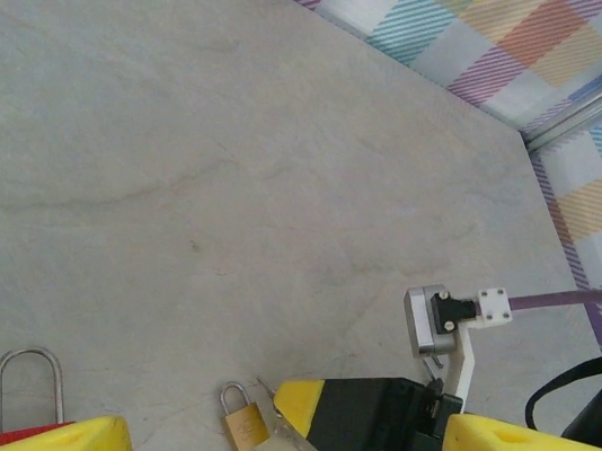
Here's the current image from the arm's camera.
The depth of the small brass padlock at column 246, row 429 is 27.3 cm.
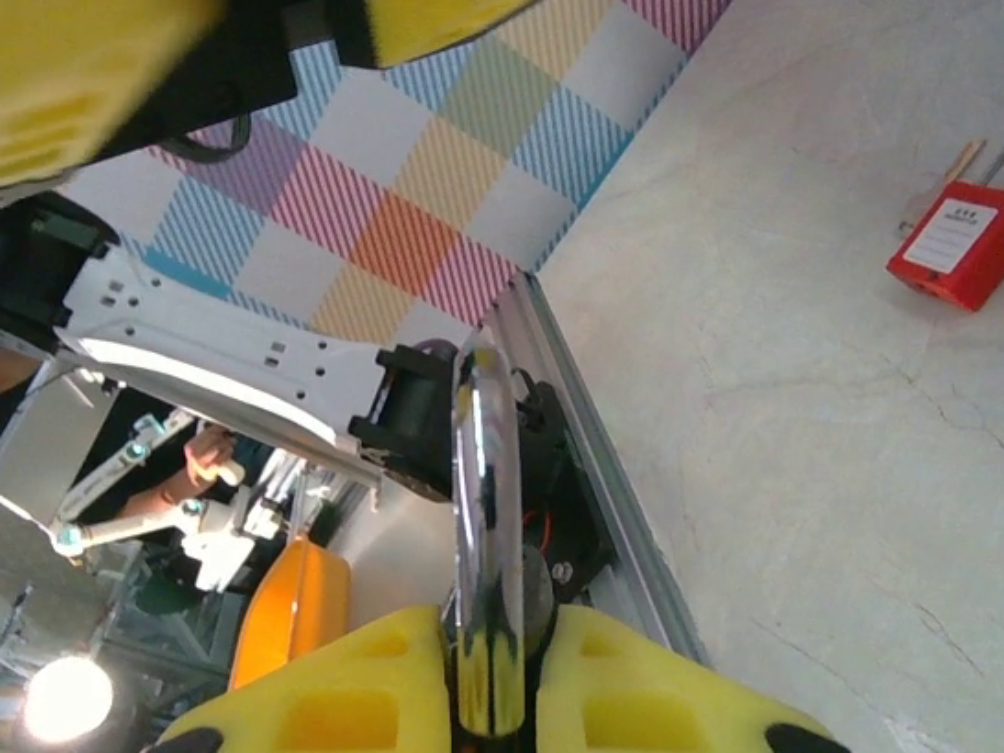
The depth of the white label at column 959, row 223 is 29.7 cm.
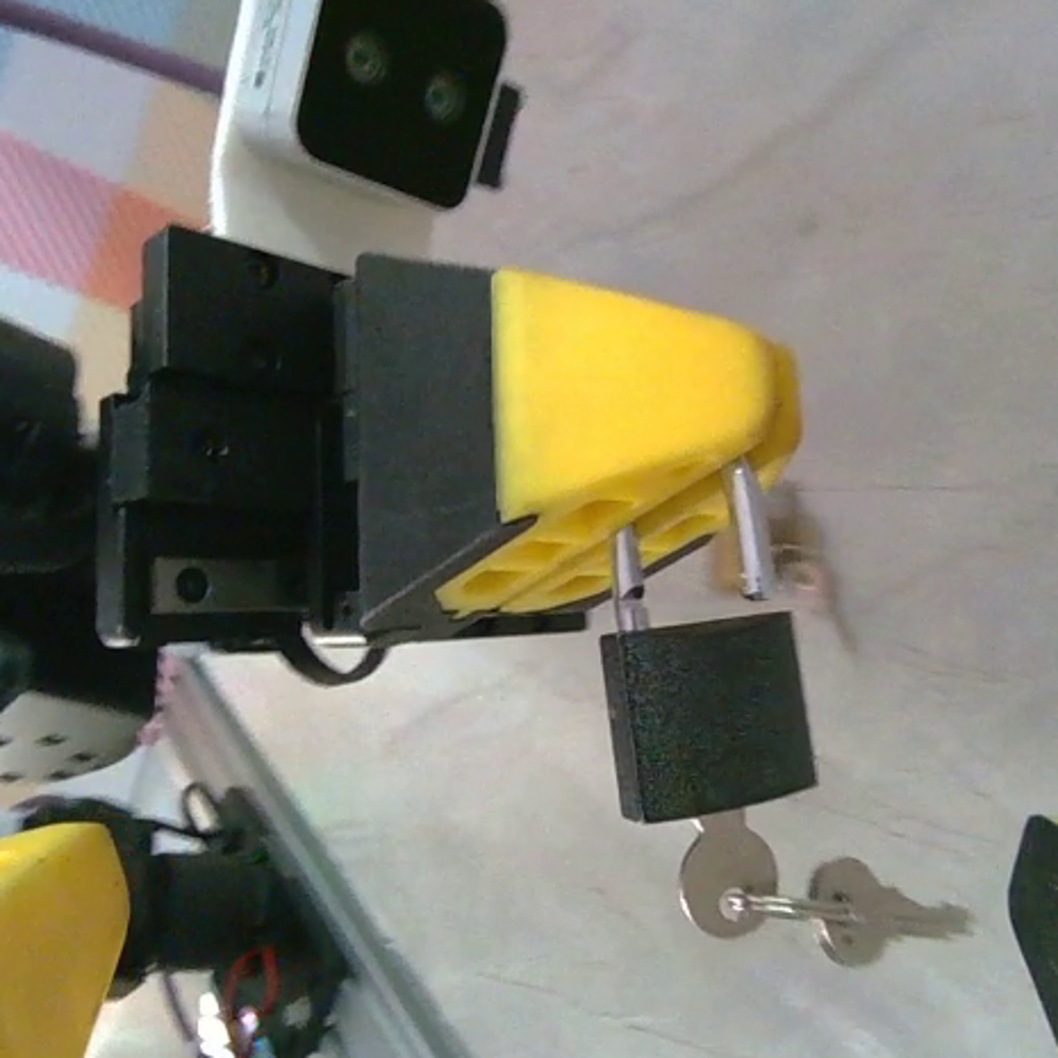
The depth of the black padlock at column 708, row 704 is 13.2 cm.
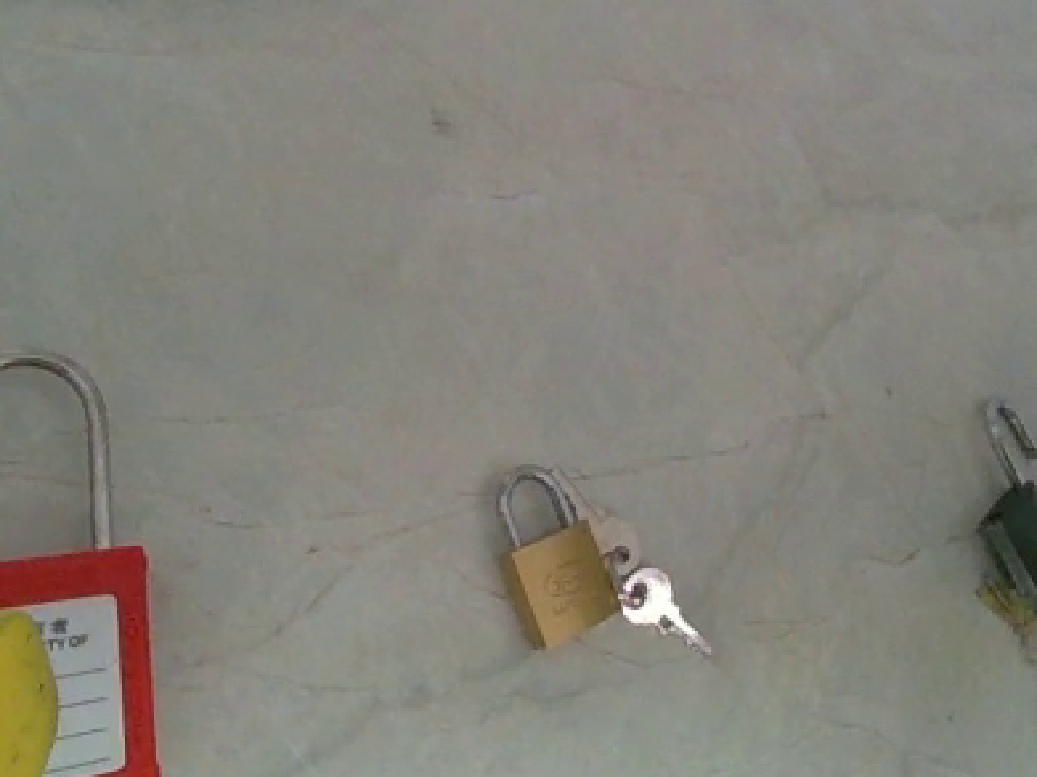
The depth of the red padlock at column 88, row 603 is 18.6 cm.
